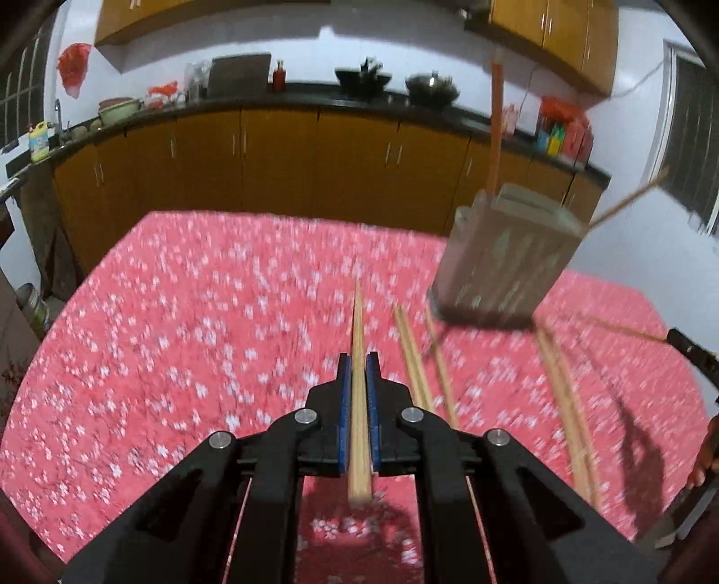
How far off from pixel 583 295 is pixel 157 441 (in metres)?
0.634

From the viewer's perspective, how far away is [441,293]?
0.279m

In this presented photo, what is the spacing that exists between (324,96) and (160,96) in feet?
3.852

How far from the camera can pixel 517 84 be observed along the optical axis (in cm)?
132.2

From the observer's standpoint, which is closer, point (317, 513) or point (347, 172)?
point (317, 513)

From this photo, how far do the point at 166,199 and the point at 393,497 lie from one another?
5.646 ft

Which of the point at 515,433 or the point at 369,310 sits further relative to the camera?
the point at 369,310

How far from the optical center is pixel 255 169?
4.024ft

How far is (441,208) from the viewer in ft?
4.706

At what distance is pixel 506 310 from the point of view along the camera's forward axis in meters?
0.278

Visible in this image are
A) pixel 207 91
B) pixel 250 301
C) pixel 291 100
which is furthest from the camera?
pixel 207 91

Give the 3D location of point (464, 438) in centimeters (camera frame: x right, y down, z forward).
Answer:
(3.1, 4.3, 6.9)

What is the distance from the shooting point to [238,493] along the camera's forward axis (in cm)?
5.2

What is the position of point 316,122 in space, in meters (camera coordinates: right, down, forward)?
(-0.196, -0.781, 1.098)

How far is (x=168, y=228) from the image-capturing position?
34.4 centimetres

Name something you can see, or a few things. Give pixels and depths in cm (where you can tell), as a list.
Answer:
- round wooden chopstick [358,359]
- red flowered tablecloth [179,337]: 21.8 cm
- beige perforated holder [503,265]: 23.7 cm

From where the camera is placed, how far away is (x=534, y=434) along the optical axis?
7.59 inches

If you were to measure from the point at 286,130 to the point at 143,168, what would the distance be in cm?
88.4
